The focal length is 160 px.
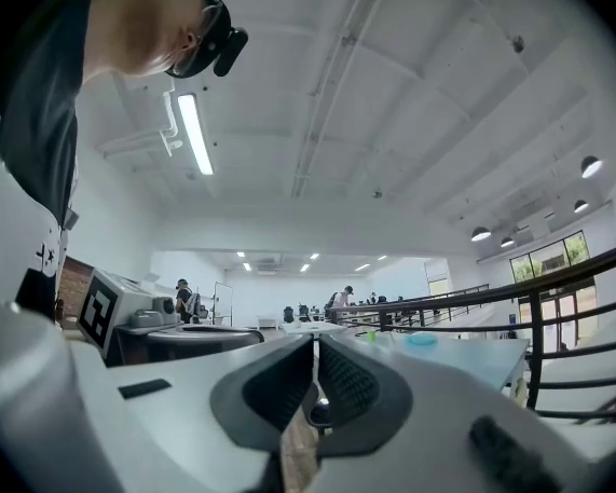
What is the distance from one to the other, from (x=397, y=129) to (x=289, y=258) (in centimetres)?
484.0

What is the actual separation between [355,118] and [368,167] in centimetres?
105.8

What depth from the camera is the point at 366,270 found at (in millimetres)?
5773

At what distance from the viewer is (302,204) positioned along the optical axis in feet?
12.208

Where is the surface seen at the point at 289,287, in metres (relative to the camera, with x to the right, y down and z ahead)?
(-0.681, 1.507, 5.883)

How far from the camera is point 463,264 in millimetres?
4646

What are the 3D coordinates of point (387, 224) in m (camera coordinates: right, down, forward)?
(2.148, -0.601, 4.138)

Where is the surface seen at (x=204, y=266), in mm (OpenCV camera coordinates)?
(-3696, 694, 5286)

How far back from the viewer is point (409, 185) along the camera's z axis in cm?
362.0

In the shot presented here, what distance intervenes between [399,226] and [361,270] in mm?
2246

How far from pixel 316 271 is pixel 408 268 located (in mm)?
3367

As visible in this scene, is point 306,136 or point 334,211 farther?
point 334,211

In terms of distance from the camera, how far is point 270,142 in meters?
2.490

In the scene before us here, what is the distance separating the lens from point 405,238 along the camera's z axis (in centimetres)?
416.7

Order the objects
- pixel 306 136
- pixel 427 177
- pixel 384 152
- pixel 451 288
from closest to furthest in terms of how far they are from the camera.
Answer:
pixel 306 136 < pixel 384 152 < pixel 427 177 < pixel 451 288

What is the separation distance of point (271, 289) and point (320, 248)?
3167mm

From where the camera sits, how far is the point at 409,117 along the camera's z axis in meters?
2.105

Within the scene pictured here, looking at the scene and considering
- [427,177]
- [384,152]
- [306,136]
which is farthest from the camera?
[427,177]

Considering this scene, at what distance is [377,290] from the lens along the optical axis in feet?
17.346

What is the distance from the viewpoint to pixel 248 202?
3.467 meters

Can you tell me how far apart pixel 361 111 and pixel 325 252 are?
2762 millimetres

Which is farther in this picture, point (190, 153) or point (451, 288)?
point (451, 288)

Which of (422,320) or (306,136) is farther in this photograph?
(422,320)
